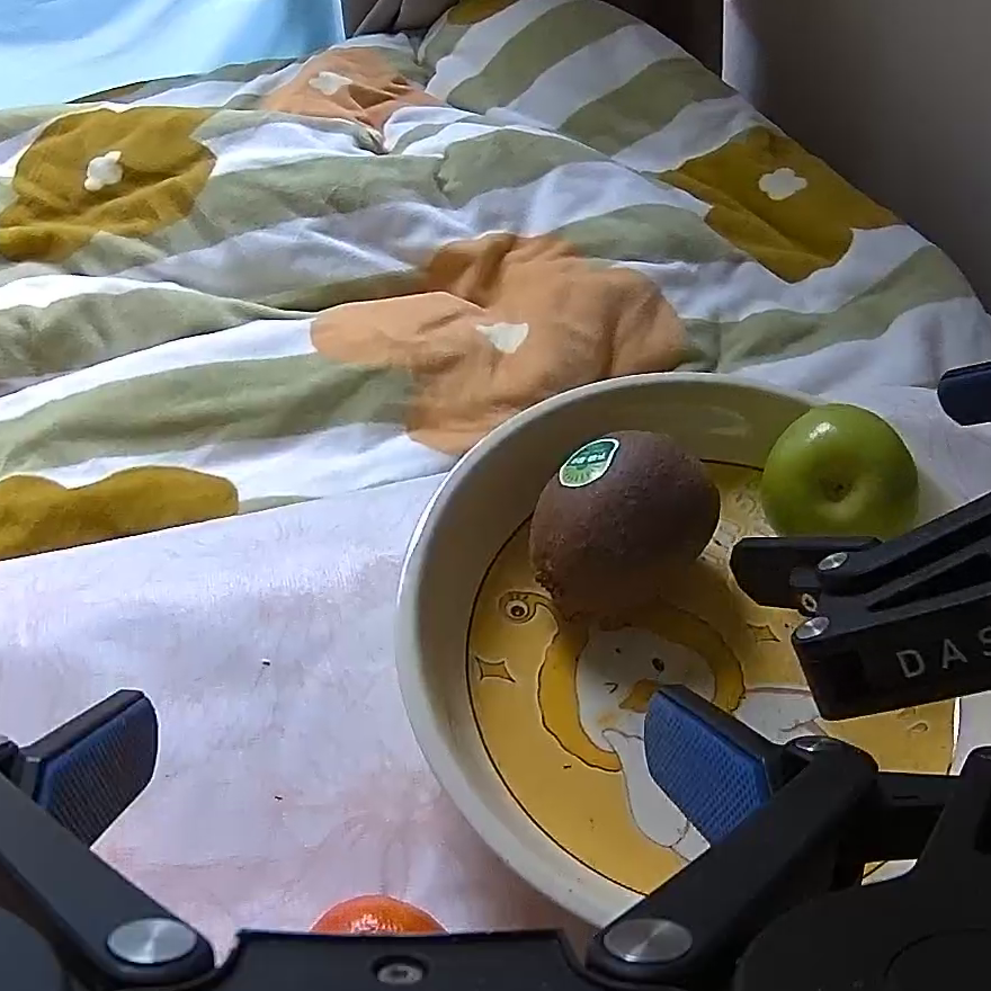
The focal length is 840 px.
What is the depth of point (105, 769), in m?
0.12
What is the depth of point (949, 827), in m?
0.07
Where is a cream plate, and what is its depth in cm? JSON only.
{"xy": [523, 705], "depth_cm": 23.9}
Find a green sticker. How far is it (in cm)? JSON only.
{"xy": [585, 466], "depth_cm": 24.8}
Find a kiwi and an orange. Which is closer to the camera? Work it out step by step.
Kiwi: pixel (628, 512), depth ~ 23.8 cm
Orange: pixel (366, 913), depth ~ 18.4 cm
Comparison: 18.4 < 23.8
Answer: orange
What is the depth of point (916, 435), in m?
0.31
